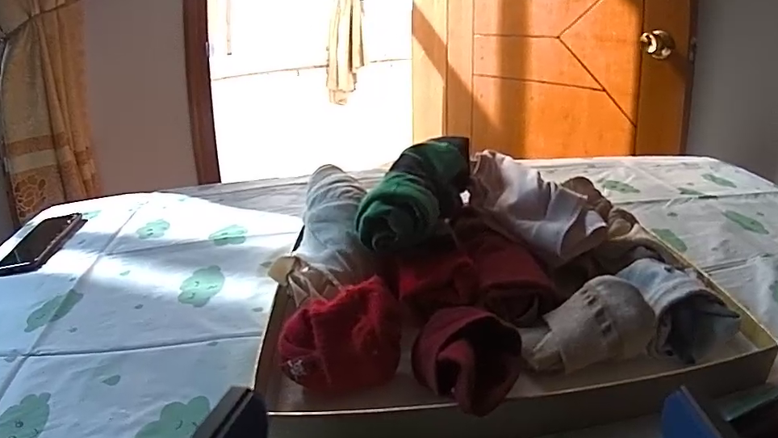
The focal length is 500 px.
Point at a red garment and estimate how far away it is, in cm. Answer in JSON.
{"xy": [340, 343], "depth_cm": 26.5}
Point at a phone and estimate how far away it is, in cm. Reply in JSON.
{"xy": [48, 233], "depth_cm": 47.6}
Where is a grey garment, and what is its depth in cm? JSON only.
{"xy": [604, 321], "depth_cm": 28.5}
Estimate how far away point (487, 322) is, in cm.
25.0
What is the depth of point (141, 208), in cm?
56.6
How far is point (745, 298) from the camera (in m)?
0.38
